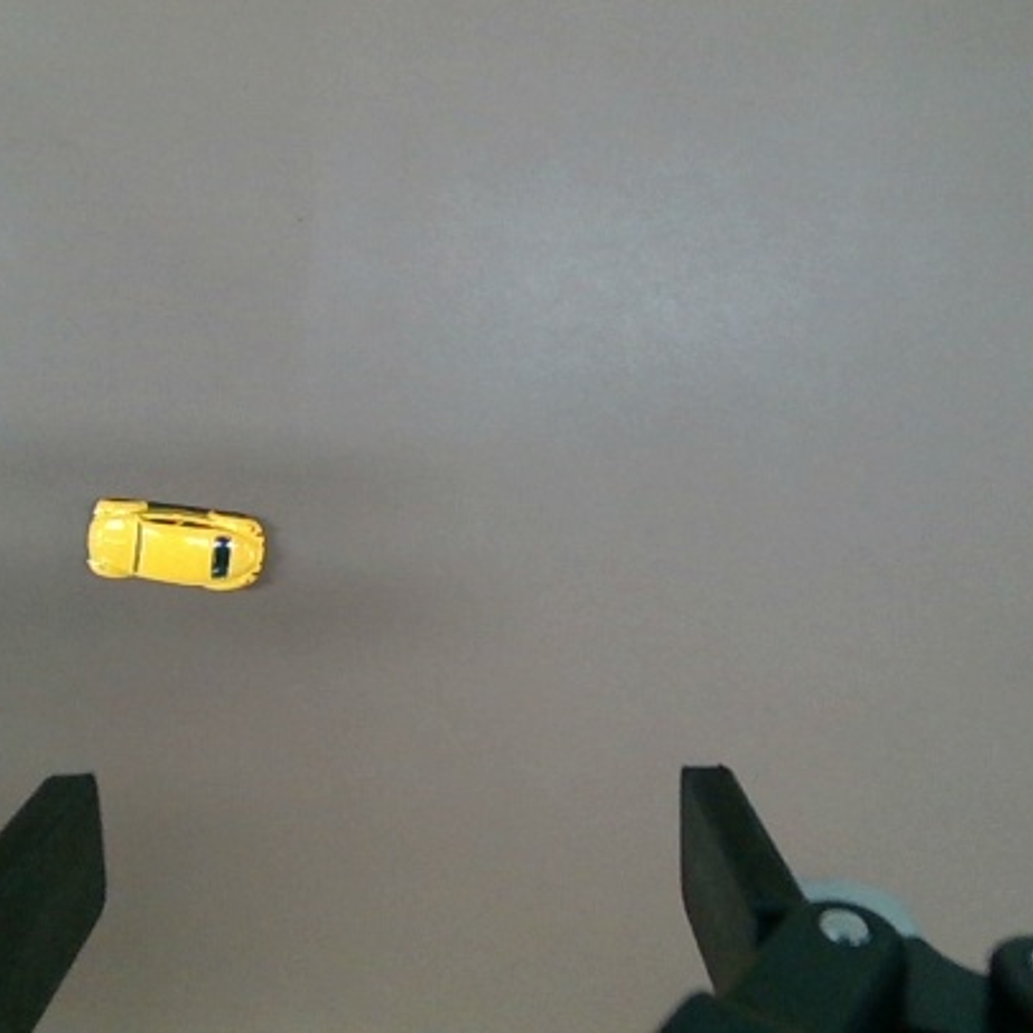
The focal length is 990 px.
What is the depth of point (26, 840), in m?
0.129
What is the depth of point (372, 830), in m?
0.628
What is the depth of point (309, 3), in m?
0.591
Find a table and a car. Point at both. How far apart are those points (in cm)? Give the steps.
Table: pixel (393, 818), depth ≈ 62.7 cm
Car: pixel (179, 545), depth ≈ 57.3 cm
Gap in the image plane ≈ 21.7 cm
Depth gap = 62.7 − 57.3 = 5.4 cm
Straight-line distance = √(gap in the image plane² + depth gap²) = √(21.7² + 5.4²) = 22.4 cm
